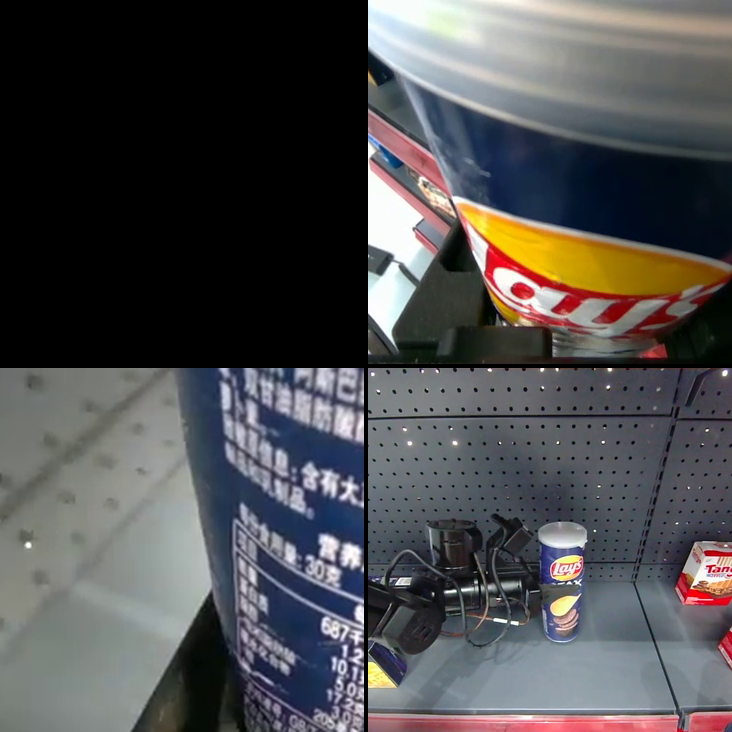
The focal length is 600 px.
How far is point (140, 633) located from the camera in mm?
251

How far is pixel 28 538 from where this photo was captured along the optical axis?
0.790ft

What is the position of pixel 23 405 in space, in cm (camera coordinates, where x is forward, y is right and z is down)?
(21.6, -4.9, -4.6)

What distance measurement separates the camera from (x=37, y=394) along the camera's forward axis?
0.220 metres

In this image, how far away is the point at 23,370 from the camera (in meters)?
0.210

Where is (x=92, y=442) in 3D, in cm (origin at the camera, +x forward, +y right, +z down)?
(25.2, -3.2, -4.1)

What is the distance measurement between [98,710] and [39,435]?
0.100m

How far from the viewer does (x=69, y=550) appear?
10.31 inches

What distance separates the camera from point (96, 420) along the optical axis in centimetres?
24.9

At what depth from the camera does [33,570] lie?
9.79 inches

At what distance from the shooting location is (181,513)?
29.5 cm

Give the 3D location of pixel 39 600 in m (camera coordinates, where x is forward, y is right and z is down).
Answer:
(0.257, -0.054, 0.021)

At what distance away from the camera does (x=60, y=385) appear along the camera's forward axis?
226 mm
